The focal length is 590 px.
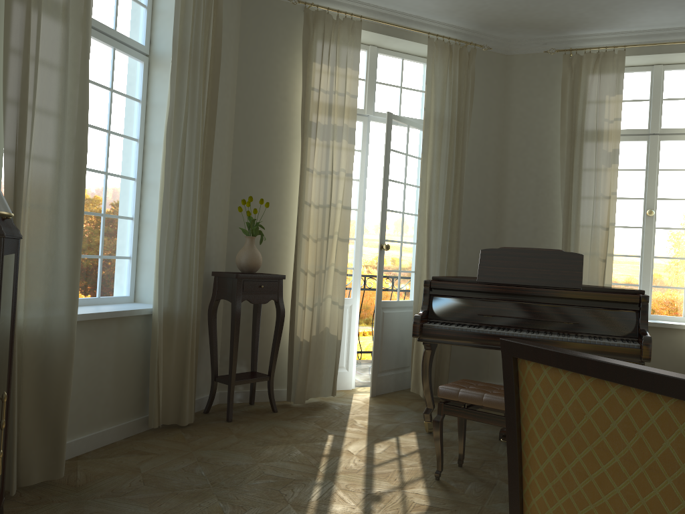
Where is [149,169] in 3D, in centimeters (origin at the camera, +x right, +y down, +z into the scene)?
(-144, -65, 441)

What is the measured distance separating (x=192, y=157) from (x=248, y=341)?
1.71 metres

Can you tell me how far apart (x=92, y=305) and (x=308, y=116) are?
2.35 m

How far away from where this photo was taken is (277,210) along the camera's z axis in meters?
5.18

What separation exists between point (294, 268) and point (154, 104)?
5.68ft

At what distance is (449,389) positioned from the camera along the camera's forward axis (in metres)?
3.48

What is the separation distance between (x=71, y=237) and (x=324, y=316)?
2567 millimetres

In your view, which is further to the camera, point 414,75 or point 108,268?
point 414,75

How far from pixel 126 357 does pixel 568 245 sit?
4.09 m

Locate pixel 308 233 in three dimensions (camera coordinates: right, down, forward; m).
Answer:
(-0.29, -0.20, 5.09)

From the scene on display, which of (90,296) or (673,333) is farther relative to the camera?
(673,333)

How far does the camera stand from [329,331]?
529 centimetres

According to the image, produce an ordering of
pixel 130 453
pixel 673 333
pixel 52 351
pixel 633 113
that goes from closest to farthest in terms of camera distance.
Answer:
pixel 52 351, pixel 130 453, pixel 673 333, pixel 633 113

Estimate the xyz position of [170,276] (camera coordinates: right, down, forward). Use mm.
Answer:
(-1193, 137, 4126)

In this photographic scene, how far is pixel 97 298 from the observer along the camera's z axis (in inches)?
160

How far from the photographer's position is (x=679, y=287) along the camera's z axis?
5.80m

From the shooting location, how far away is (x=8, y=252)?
2.02m

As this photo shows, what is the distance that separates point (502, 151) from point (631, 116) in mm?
1323

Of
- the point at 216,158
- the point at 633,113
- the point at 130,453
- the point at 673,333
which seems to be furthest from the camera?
the point at 633,113

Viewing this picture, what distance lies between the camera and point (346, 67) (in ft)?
17.2

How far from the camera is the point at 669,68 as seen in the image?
19.3ft

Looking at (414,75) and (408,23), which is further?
(414,75)

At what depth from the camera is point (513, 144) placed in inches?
240
